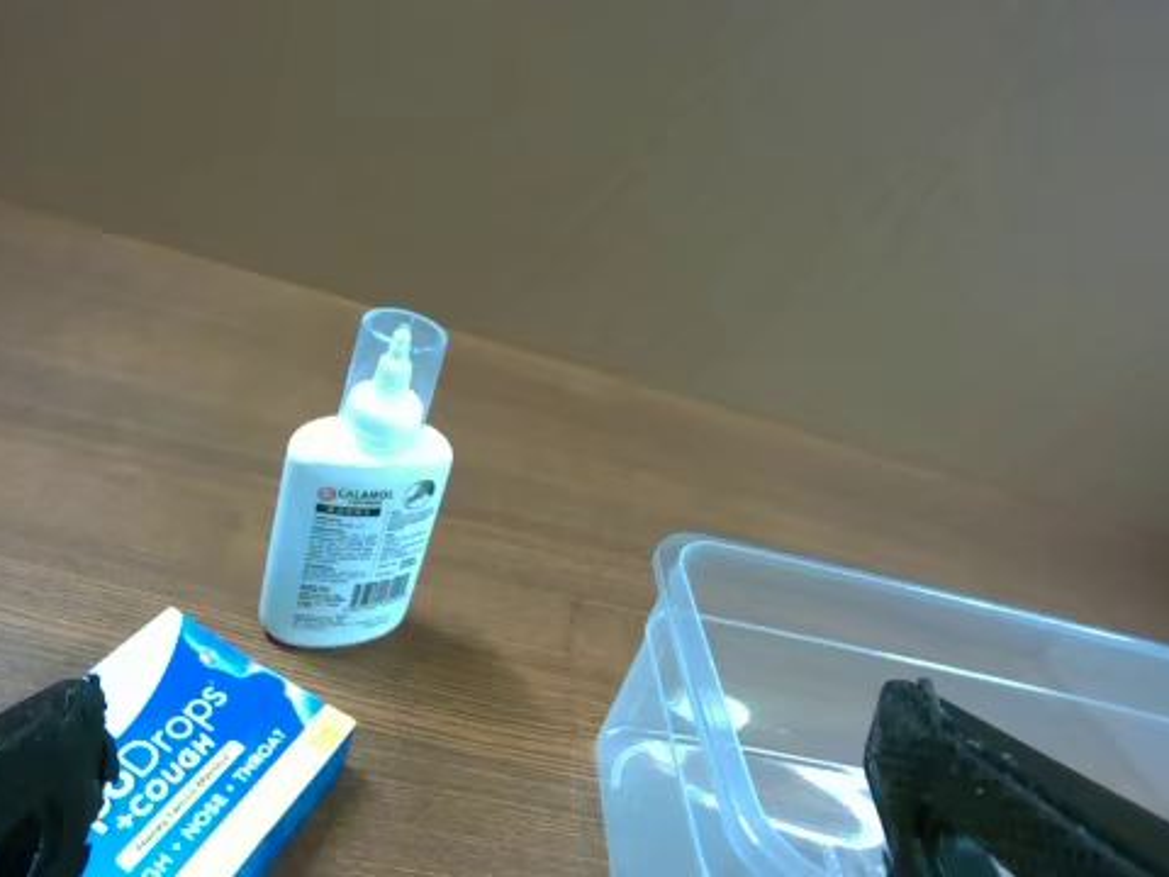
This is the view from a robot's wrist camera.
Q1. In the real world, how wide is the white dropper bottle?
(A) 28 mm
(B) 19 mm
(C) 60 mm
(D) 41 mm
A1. (C) 60 mm

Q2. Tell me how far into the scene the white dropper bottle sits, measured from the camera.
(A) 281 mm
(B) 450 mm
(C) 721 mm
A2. (A) 281 mm

